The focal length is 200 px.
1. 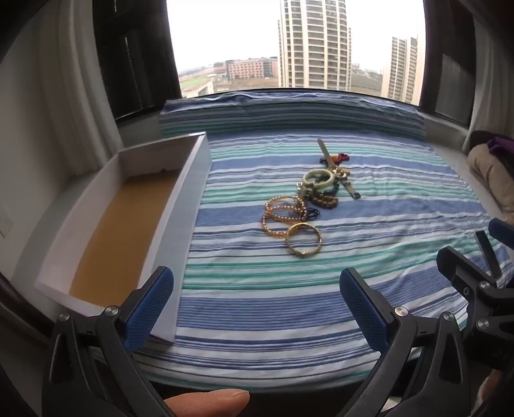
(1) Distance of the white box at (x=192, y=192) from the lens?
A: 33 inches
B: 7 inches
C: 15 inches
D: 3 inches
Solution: C
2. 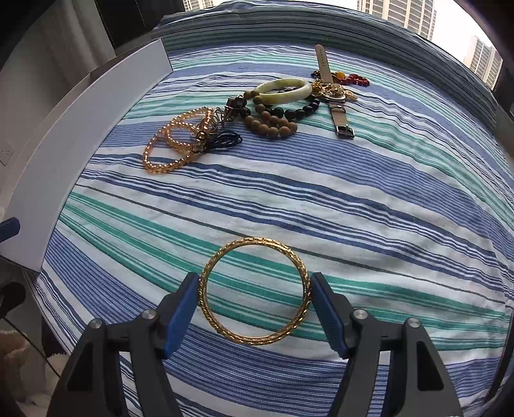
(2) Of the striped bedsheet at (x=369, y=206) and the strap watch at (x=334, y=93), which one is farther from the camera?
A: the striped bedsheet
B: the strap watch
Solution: B
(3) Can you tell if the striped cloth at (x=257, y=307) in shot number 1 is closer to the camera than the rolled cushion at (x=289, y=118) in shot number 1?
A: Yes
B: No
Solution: A
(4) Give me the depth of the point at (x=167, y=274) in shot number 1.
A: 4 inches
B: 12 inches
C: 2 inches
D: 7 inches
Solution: A
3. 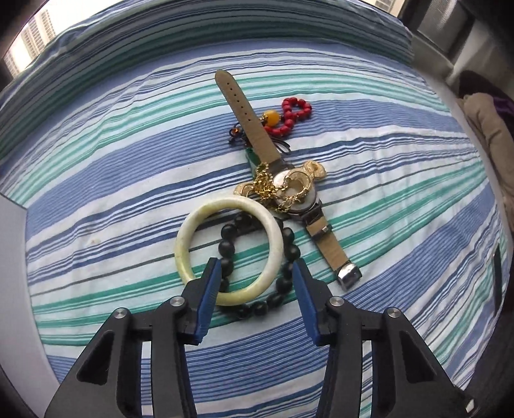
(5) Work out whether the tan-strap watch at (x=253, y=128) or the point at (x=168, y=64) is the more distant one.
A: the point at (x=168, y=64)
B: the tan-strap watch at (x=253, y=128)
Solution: A
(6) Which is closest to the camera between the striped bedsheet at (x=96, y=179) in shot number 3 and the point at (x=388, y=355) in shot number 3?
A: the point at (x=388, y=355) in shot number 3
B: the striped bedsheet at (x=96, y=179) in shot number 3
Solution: A
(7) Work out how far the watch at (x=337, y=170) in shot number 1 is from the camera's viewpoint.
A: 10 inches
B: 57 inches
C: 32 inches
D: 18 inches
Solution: D
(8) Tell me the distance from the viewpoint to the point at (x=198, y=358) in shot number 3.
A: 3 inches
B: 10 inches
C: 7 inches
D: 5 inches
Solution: D
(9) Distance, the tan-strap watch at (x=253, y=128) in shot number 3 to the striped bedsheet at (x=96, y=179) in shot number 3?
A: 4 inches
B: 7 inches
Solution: B
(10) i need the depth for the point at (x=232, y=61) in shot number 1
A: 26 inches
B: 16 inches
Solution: A
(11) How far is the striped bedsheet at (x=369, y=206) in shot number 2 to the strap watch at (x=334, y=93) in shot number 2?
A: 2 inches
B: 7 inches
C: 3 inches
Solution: B
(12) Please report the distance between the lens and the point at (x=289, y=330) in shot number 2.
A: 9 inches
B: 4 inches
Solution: B
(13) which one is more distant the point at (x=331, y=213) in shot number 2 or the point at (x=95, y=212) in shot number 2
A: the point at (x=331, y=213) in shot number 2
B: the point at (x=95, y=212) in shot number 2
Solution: B
